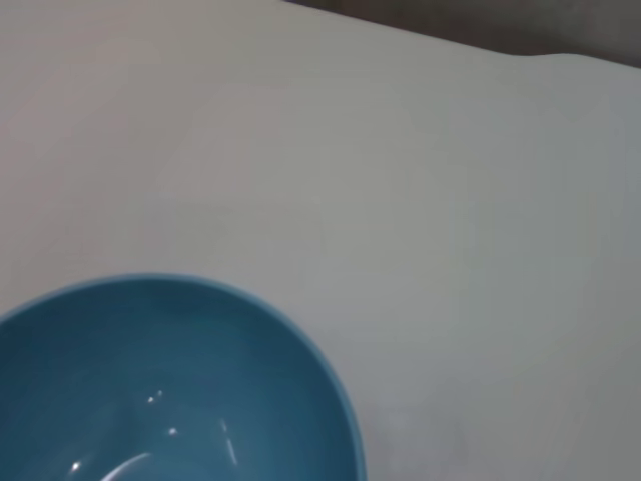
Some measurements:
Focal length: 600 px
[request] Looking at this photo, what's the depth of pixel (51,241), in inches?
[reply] about 13.2in
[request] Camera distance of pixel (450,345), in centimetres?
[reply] about 30.2cm
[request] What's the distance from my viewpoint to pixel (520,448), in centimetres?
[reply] about 26.8cm
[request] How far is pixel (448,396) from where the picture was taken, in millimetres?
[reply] about 284mm
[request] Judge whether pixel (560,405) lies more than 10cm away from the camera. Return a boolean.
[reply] true
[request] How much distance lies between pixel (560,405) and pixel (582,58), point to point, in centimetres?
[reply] about 30.4cm
